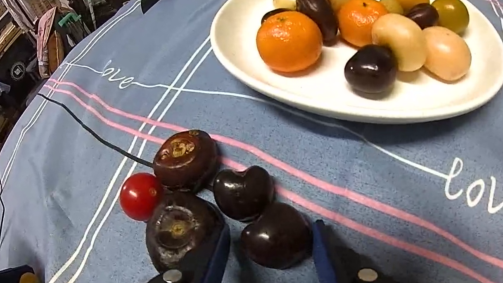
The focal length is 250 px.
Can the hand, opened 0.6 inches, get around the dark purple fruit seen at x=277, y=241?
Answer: no
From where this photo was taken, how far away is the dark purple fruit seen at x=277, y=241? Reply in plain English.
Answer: The depth of the dark purple fruit seen at x=277, y=241 is 4.3 inches.
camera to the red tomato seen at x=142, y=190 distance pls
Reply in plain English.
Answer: Seen from the camera, the red tomato seen at x=142, y=190 lies at a depth of 5.4 inches.
